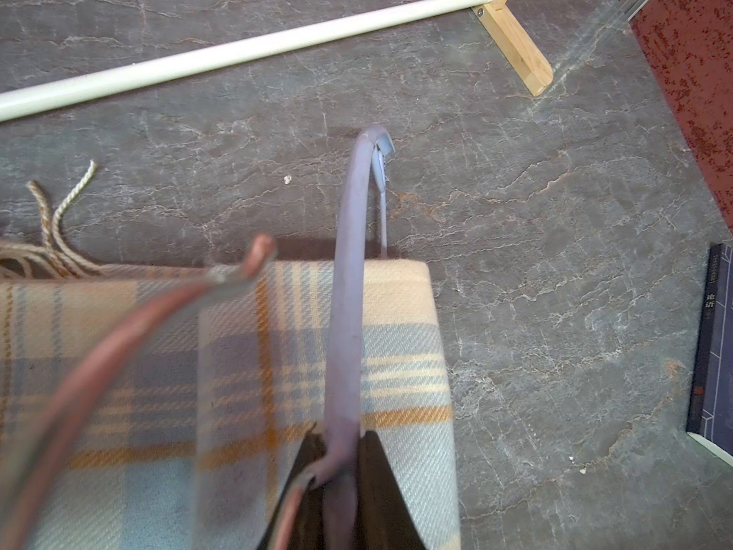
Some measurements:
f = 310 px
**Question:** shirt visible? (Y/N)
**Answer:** N

**Question:** Which one is more in the foreground, point (399, 415) or point (276, 81)?
**Answer:** point (399, 415)

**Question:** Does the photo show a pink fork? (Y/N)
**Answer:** N

**Question:** Point to a thin bar.
**Answer:** (384, 215)

